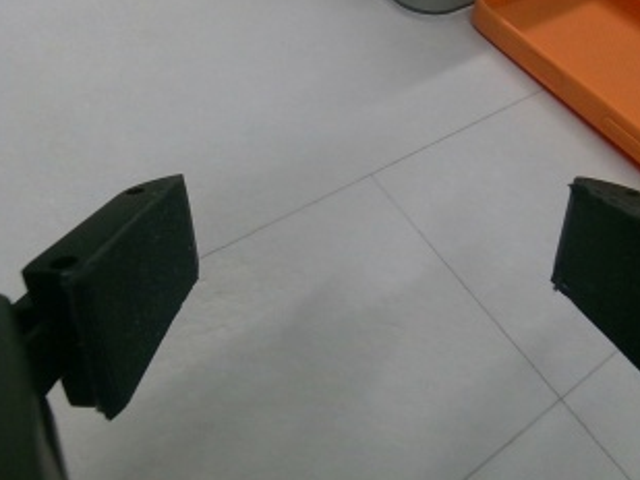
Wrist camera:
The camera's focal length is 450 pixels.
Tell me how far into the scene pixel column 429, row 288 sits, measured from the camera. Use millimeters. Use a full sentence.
From where the picture was taken, pixel column 429, row 288 is about 138 mm away.
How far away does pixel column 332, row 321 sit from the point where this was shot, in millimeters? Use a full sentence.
The camera sees pixel column 332, row 321 at a depth of 132 mm.
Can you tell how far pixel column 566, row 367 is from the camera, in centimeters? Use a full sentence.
Pixel column 566, row 367 appears at a camera distance of 12.5 cm.
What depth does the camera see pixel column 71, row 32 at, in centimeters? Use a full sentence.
Pixel column 71, row 32 sits 20.0 cm from the camera.
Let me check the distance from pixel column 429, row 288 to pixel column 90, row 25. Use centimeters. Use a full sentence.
Pixel column 429, row 288 and pixel column 90, row 25 sit about 18.6 cm from each other.
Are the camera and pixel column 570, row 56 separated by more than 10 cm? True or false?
True
